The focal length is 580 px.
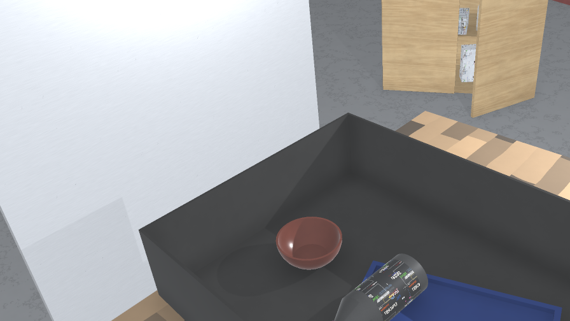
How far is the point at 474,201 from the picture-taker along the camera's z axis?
0.828 m

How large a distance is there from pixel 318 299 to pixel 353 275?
2.56 inches

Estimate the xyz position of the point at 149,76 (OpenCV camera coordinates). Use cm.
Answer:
(-25.4, -15.7, 108.2)

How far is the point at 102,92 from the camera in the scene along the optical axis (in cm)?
102.5

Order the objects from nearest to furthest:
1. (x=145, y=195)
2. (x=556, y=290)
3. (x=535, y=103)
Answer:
(x=556, y=290) < (x=145, y=195) < (x=535, y=103)

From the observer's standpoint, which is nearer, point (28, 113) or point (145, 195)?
point (28, 113)

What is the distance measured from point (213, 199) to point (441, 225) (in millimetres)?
347

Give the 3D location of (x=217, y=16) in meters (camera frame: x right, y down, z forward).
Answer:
(-0.134, -0.284, 1.144)

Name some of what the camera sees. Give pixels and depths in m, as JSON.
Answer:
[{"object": "bowl", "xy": [309, 242], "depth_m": 0.867}]

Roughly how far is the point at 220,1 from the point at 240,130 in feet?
0.954

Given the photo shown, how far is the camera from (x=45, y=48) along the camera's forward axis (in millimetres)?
930

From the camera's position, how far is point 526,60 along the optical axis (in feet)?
7.821

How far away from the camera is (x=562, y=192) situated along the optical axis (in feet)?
3.009

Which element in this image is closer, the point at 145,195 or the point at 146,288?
the point at 145,195

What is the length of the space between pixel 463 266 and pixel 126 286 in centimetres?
72.2

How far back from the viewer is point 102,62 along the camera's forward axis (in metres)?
1.007

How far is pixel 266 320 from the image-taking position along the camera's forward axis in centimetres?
75.6

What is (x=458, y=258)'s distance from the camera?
813mm
